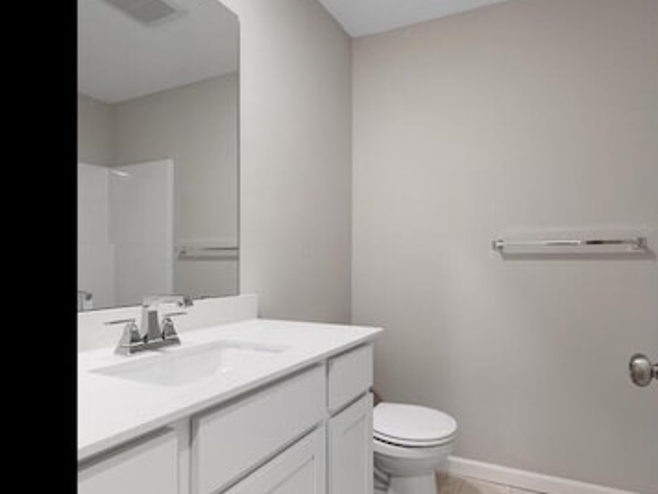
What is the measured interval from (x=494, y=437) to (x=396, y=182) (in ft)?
4.40

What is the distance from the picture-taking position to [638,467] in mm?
1705

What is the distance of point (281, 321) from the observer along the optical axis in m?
1.72

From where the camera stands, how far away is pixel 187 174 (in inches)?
57.0

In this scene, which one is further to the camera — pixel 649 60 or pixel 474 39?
pixel 474 39

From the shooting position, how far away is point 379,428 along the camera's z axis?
171 centimetres

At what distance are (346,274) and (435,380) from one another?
27.7 inches

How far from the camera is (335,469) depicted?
3.89ft

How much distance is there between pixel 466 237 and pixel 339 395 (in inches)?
46.2

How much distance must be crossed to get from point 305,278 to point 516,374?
1072mm

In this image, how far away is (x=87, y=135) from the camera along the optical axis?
1.20 m

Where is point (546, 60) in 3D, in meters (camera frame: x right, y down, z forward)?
(0.98, -0.84, 1.93)

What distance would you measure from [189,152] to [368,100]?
123cm

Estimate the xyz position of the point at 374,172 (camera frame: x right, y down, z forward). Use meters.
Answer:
(0.25, -0.39, 2.35)

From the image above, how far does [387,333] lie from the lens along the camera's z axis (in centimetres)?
229

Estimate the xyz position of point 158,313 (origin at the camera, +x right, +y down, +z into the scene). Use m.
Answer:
(-0.47, 0.19, 1.29)

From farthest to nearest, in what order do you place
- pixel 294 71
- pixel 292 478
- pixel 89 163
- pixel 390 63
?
pixel 390 63 > pixel 294 71 > pixel 89 163 > pixel 292 478

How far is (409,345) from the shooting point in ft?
7.30

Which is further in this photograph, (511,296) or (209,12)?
(511,296)

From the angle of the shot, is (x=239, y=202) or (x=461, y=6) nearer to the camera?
(x=239, y=202)

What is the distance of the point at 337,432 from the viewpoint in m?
1.20

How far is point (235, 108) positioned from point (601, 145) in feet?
4.96

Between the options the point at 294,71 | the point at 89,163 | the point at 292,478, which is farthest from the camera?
the point at 294,71
